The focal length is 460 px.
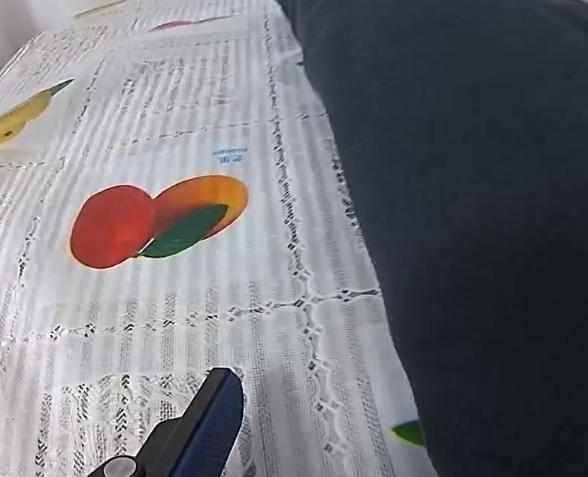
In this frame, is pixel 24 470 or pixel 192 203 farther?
pixel 192 203

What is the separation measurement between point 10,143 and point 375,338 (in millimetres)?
252

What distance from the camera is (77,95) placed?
285 mm

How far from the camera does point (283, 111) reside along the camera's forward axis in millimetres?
250

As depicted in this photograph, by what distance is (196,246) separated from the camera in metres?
0.183

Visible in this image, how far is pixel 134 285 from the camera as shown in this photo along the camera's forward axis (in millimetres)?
171

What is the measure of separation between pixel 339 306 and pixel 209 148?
11.6 cm

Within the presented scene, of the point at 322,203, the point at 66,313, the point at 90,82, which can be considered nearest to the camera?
the point at 66,313

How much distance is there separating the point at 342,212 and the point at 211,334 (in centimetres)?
7.5

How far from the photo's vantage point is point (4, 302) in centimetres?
17.0

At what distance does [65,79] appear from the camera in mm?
306

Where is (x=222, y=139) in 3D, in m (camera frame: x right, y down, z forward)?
(-0.038, -0.051, 0.235)

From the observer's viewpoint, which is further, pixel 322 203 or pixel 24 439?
pixel 322 203

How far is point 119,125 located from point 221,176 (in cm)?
9.0

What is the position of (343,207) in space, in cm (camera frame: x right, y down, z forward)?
(2.0, -1.3, 19.2)

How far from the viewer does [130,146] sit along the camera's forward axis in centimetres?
23.7

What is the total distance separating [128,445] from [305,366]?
0.063 metres

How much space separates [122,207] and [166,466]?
149 mm

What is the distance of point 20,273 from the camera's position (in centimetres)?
17.9

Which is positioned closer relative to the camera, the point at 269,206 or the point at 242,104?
the point at 269,206

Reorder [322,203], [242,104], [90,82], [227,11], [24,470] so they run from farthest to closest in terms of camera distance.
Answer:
[227,11]
[90,82]
[242,104]
[322,203]
[24,470]

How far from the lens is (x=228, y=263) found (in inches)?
6.91

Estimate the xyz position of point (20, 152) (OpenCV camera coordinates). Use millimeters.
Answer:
(-168, -52, 244)
